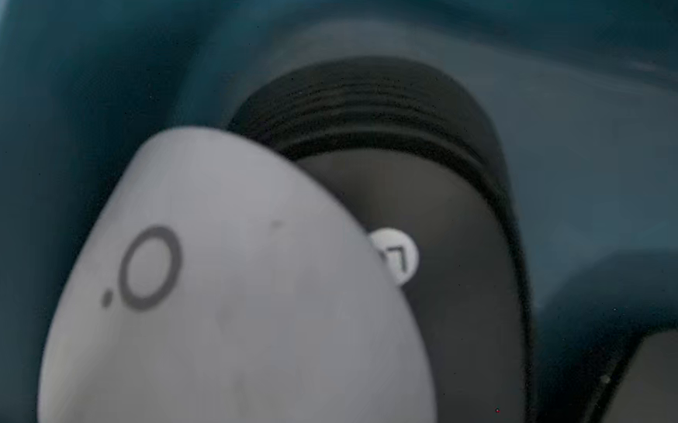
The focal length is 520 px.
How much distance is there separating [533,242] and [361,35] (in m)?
0.053

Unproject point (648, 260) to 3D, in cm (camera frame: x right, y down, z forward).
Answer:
(5.8, 0.9, 12.0)

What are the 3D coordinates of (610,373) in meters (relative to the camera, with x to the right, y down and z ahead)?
(0.045, 0.026, 0.104)

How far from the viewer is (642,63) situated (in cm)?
11.1

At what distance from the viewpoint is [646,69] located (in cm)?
11.2

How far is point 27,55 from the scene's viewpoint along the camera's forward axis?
0.185ft

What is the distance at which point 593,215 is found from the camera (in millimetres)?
118

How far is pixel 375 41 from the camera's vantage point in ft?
0.361

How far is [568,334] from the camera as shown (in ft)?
0.401

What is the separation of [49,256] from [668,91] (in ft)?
0.378

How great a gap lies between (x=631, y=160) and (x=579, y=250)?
0.019 metres

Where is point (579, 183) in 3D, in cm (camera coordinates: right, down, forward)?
(4.6, -0.5, 11.8)

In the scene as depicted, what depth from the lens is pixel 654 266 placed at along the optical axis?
0.120 metres

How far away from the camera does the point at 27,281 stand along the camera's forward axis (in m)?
0.070

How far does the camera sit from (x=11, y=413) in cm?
7.4

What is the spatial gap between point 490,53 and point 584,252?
1.66 inches

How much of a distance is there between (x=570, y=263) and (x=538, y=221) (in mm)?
10
